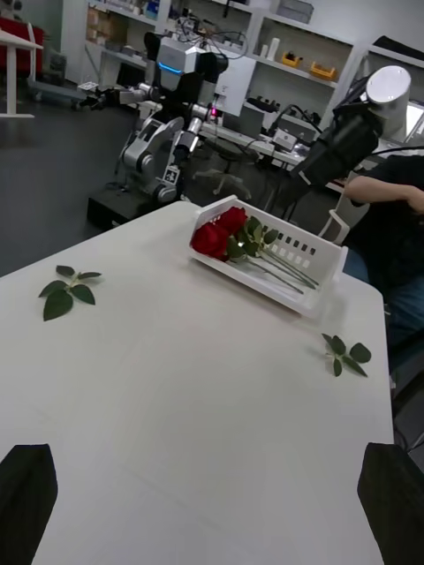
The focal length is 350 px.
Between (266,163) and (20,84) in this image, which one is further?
(20,84)

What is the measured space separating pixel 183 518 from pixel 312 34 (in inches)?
225.98

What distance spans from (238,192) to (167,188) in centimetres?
154.7

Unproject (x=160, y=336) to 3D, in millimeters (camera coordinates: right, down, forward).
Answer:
(-88, 96, 612)

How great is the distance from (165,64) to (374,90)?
183.5 centimetres

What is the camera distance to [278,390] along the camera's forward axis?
0.588m

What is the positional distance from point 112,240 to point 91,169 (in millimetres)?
2833

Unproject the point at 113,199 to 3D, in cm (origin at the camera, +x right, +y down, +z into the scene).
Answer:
(-68.5, -58.9, 245.6)

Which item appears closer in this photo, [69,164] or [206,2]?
[69,164]

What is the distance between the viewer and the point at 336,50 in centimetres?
460.1

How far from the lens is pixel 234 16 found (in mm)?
4804

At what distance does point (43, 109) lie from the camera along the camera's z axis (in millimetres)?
4608

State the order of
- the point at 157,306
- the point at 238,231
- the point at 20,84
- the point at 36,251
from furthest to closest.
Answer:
the point at 20,84 → the point at 36,251 → the point at 238,231 → the point at 157,306

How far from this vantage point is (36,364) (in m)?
0.490

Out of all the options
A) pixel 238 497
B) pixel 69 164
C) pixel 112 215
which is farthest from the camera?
pixel 69 164

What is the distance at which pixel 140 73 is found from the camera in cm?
537.8

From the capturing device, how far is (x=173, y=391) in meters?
0.522

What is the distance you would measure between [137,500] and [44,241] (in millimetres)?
2065

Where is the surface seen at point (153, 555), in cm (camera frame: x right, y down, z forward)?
(-5.7, 27.7, 34.6)

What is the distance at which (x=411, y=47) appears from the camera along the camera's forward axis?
4.362 metres

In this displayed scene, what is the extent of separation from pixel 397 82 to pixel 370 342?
52.9cm

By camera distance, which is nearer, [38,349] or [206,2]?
[38,349]

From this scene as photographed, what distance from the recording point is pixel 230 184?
3846 mm
